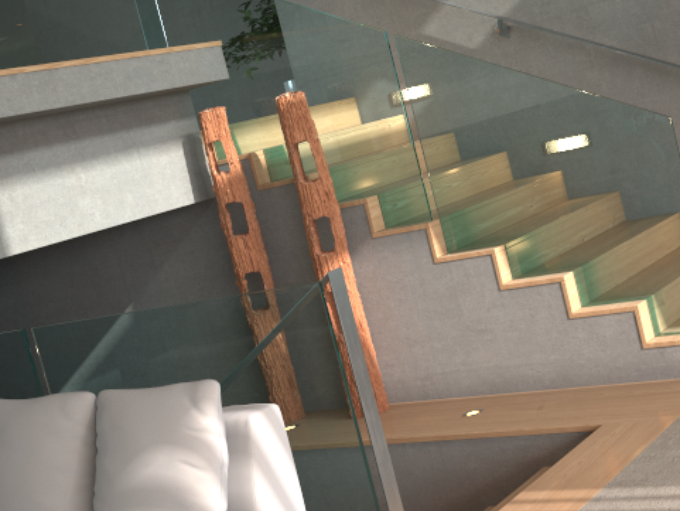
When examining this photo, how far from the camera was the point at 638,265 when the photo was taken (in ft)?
17.7

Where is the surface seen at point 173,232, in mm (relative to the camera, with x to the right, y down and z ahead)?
(-901, -125, 6925)

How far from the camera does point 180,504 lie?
3.17m

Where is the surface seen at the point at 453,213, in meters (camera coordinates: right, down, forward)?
(0.54, -0.20, 5.91)

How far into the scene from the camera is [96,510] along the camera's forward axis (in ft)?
11.1

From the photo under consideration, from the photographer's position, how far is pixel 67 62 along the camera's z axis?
5.63 meters

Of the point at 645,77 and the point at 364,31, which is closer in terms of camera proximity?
the point at 364,31

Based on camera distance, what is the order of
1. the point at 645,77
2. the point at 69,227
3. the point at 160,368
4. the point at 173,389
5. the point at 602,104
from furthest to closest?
the point at 645,77 → the point at 69,227 → the point at 602,104 → the point at 160,368 → the point at 173,389

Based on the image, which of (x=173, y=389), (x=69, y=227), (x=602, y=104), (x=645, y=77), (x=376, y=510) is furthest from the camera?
(x=645, y=77)

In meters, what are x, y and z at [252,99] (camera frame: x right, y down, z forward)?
(-0.45, -0.80, 6.49)

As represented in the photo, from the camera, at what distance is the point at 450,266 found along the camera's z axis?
232 inches

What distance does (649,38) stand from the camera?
21.3 ft

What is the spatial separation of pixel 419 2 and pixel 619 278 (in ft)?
8.36

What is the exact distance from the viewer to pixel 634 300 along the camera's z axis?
545 centimetres

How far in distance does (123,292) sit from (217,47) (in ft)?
5.42

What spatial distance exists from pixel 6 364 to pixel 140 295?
2526 mm

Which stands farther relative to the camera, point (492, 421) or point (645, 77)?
point (645, 77)

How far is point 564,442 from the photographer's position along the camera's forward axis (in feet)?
16.7

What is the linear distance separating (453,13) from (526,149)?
1.84 m

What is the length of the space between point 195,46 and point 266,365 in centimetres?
277

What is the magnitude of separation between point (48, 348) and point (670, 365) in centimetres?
258

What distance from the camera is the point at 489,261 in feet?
18.9
